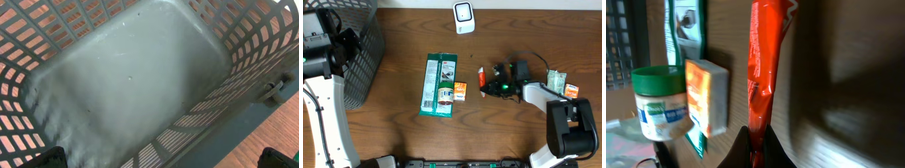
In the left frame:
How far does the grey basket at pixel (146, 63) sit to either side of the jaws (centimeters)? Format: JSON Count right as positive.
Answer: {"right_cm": -2.6}
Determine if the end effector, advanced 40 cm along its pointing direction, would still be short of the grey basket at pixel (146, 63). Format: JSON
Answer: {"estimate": false}
